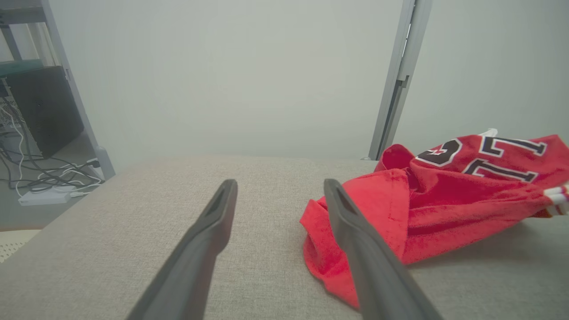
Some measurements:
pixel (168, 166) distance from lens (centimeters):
41.3
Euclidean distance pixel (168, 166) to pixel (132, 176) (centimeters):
6.0
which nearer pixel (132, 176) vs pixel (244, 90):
pixel (132, 176)
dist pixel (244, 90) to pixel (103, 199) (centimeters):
39.7
